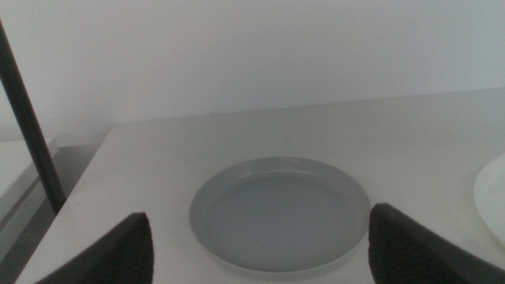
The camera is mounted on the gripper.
The fingertips would draw even with the grey-blue bowl at x=281, y=213 after a forward move of 22.9 cm.
From the end effector fingertips to the dark upright pole at x=28, y=118 it is 37.8 cm.
Measured left/right from the fingertips, the grey-blue bowl at x=281, y=213 sits 2.7 cm right.
